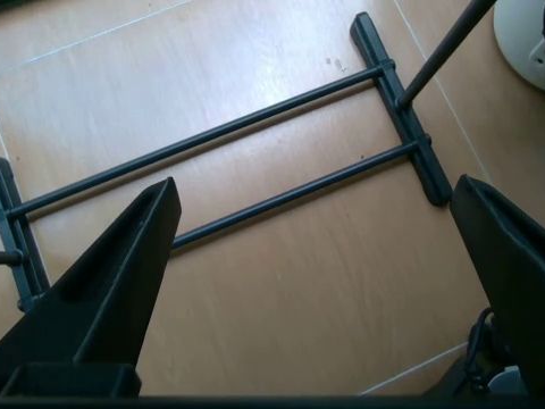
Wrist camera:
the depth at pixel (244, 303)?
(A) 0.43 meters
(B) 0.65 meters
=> B
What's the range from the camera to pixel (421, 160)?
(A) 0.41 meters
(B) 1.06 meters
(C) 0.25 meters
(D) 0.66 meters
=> D
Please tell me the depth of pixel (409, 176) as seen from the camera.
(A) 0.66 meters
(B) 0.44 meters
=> A
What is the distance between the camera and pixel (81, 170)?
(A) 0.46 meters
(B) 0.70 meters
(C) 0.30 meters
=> B
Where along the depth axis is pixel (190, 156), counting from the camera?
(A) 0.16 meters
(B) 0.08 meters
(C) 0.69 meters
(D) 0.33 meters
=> C
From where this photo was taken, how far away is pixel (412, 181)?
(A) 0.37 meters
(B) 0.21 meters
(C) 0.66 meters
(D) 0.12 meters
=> C
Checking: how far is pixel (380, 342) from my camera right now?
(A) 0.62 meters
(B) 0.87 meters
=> A
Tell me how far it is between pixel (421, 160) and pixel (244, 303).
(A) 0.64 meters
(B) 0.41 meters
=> B
